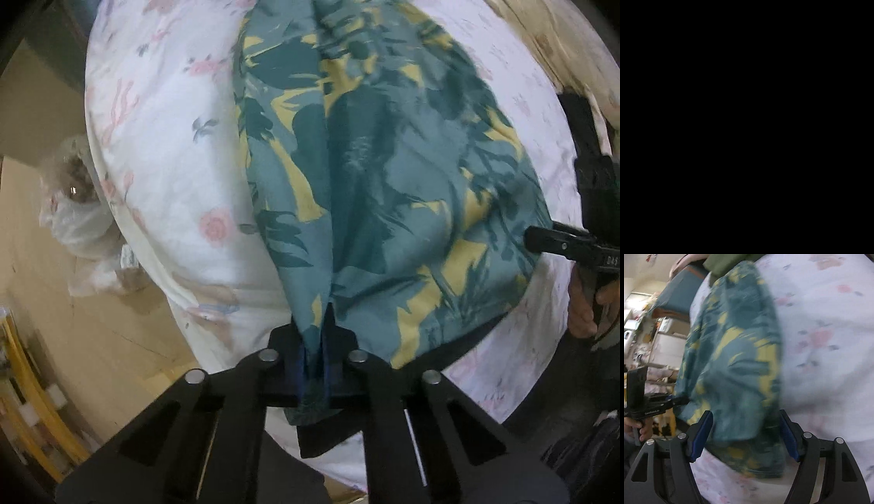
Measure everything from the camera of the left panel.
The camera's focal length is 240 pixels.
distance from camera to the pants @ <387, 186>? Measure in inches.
5.6 inches.

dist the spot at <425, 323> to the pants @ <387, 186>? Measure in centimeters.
9.5 centimeters.

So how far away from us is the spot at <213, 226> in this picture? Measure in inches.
5.4 inches.

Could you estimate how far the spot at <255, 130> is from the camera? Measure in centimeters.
11.1 centimeters.

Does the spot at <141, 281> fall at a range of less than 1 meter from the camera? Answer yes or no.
Yes.

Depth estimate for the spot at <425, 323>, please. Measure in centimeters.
14.6 centimeters.

